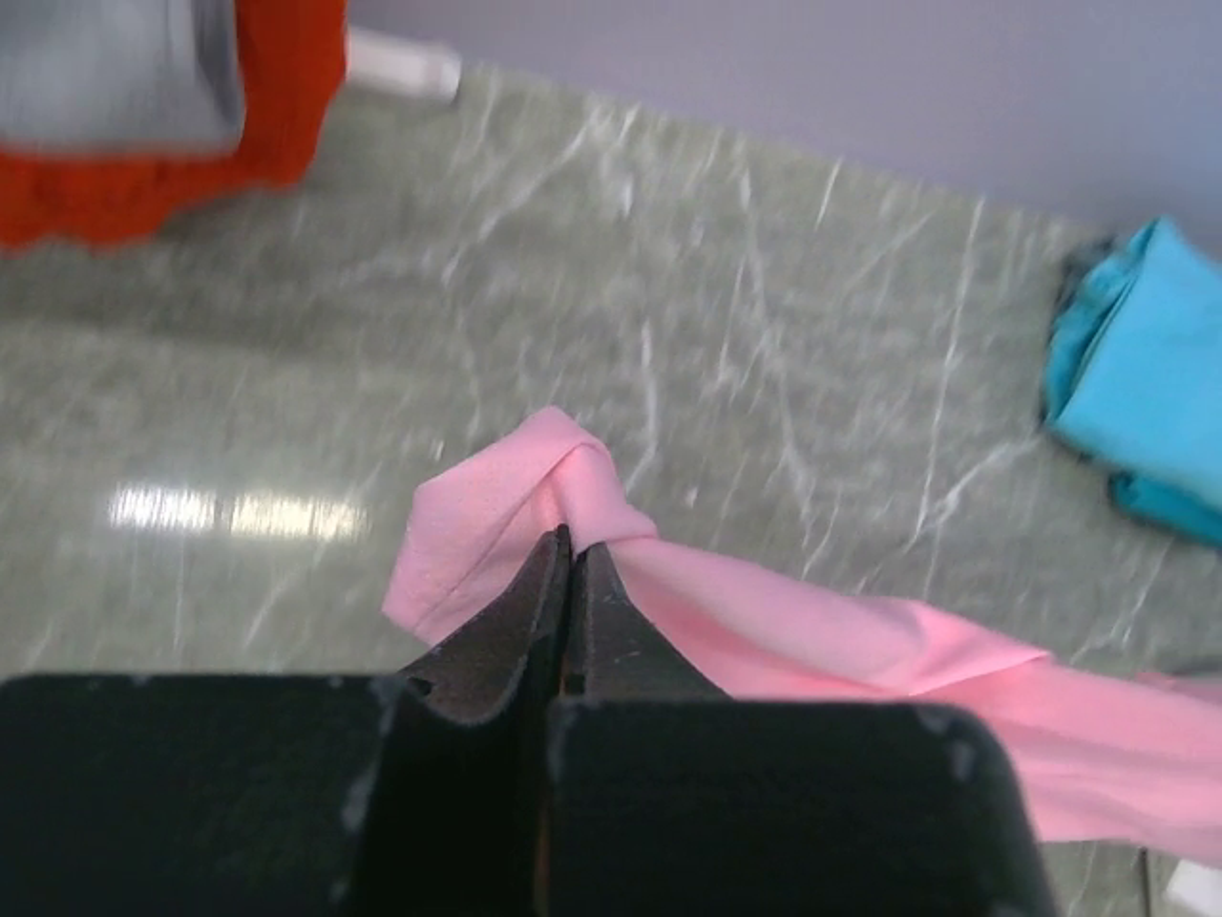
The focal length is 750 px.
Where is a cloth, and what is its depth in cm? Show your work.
Location: (1135, 348)
Edge pixels: (1133, 237), (1133, 512)
Size in pixels = 512 - 237 = 275 px
True size ~ 23.2 cm
Distance from the camera = focal length * true size / size in pixels = 750 * 23.2 / 275 = 63.3 cm
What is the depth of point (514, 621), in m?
0.10
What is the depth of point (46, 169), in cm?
27.0
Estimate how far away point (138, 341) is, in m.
0.42
